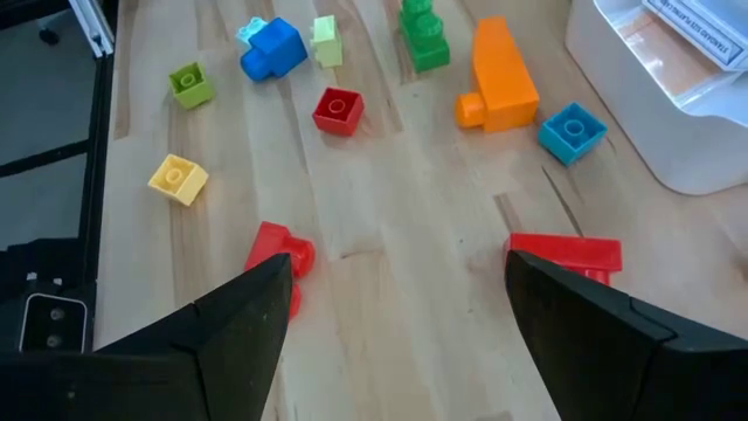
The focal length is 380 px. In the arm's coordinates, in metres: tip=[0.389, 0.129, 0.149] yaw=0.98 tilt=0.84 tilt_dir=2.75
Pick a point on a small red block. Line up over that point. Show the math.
Small red block: at (337, 108)
Spot straight below the gripper: (440, 342)
Offset right in the image ≈ -0.071 m
Offset up in the image ≈ 0.187 m
Image right, in the arm's axes = (cos(yaw), sin(yaw)) = (cos(0.98), sin(0.98)) = (0.557, 0.830)
Image up, in the arm's axes = (-sin(yaw), cos(yaw)) = (-0.830, 0.557)
Move = offset right · image right + offset up · image up = -0.071 · (0.557, 0.830) + 0.187 · (-0.830, 0.557) = (-0.195, 0.045) m
Target = tip + move = (0.389, 0.129) + (-0.195, 0.045) = (0.194, 0.174) m
Distance to move = √((-0.195)² + 0.045²) = 0.200 m
Lined up before moving (within 0.02 m)? 0.200 ≥ 0.02, so no
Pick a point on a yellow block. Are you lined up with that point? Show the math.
Yellow block: at (179, 179)
Spot straight below the gripper: (440, 342)
Offset right in the image ≈ -0.197 m
Offset up in the image ≈ 0.125 m
Image right, in the arm's axes = (cos(yaw), sin(yaw)) = (cos(0.98), sin(0.98)) = (0.557, 0.830)
Image up, in the arm's axes = (-sin(yaw), cos(yaw)) = (-0.830, 0.557)
Move = offset right · image right + offset up · image up = -0.197 · (0.557, 0.830) + 0.125 · (-0.830, 0.557) = (-0.213, -0.094) m
Target = tip + move = (0.389, 0.129) + (-0.213, -0.094) = (0.176, 0.035) m
Distance to move = √((-0.213)² + (-0.094)²) = 0.233 m
Lined up (within 0.02 m)? 0.233 ≥ 0.02, so no
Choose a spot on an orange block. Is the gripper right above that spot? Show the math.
Orange block: at (499, 73)
Spot straight below the gripper: (440, 342)
Offset right in the image ≈ 0.062 m
Offset up in the image ≈ 0.191 m
Image right, in the arm's axes = (cos(yaw), sin(yaw)) = (cos(0.98), sin(0.98)) = (0.557, 0.830)
Image up, in the arm's axes = (-sin(yaw), cos(yaw)) = (-0.830, 0.557)
Move = offset right · image right + offset up · image up = 0.062 · (0.557, 0.830) + 0.191 · (-0.830, 0.557) = (-0.124, 0.158) m
Target = tip + move = (0.389, 0.129) + (-0.124, 0.158) = (0.265, 0.287) m
Distance to move = √((-0.124)² + 0.158²) = 0.201 m
Lined up (within 0.02 m)? 0.201 ≥ 0.02, so no
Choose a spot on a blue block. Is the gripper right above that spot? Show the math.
Blue block: at (277, 50)
Spot straight below the gripper: (440, 342)
Offset right in the image ≈ -0.124 m
Offset up in the image ≈ 0.250 m
Image right, in the arm's axes = (cos(yaw), sin(yaw)) = (cos(0.98), sin(0.98)) = (0.557, 0.830)
Image up, in the arm's axes = (-sin(yaw), cos(yaw)) = (-0.830, 0.557)
Move = offset right · image right + offset up · image up = -0.124 · (0.557, 0.830) + 0.250 · (-0.830, 0.557) = (-0.277, 0.036) m
Target = tip + move = (0.389, 0.129) + (-0.277, 0.036) = (0.112, 0.165) m
Distance to move = √((-0.277)² + 0.036²) = 0.279 m
Lined up (within 0.02 m)? 0.279 ≥ 0.02, so no
